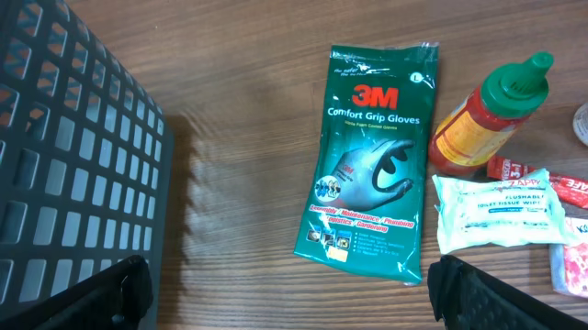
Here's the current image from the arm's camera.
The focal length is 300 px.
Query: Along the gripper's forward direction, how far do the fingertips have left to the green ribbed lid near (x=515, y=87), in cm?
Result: The green ribbed lid near (x=515, y=87) is 14.3 centimetres ahead.
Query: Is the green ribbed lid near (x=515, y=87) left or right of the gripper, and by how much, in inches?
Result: Close to 6.2 inches right.
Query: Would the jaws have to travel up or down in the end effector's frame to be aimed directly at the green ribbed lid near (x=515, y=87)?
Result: For pointing at the green ribbed lid near (x=515, y=87), the required vertical shift in the tool frame is up.
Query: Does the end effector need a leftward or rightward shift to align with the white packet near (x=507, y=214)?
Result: Looks like right.
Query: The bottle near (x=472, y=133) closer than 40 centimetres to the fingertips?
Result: yes
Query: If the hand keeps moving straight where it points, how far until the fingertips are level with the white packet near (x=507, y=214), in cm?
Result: That'd be 17.4 centimetres.
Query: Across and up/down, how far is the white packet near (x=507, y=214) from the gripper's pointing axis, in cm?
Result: The in-plane displacement from the gripper axis to the white packet near (x=507, y=214) amounts to 21.3 centimetres right and 10.2 centimetres down.
